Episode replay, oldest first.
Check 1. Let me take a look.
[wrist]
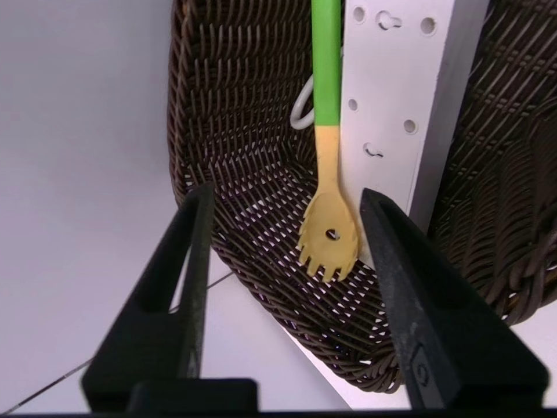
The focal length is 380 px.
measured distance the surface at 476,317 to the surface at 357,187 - 132 millimetres
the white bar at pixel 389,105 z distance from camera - 172 millimetres
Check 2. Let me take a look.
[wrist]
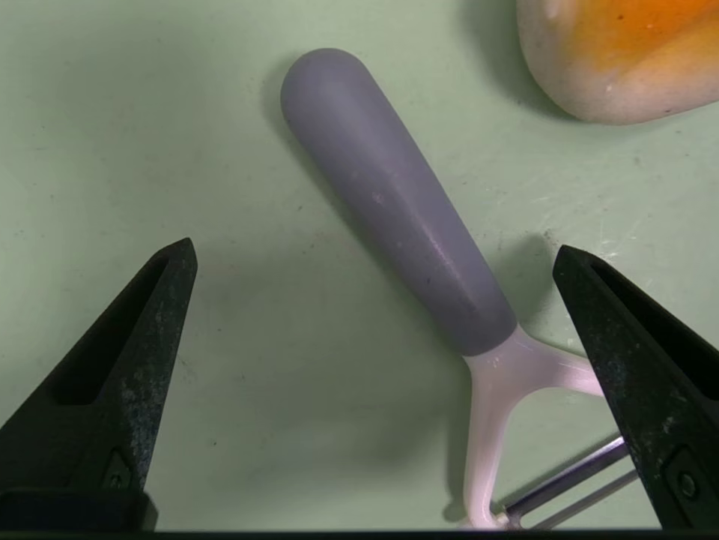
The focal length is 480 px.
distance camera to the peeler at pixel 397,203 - 115 millimetres
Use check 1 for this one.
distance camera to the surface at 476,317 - 84 millimetres
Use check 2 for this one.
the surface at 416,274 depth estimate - 120 millimetres
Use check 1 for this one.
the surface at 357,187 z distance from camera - 211 millimetres
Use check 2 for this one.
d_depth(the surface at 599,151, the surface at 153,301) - 36 millimetres
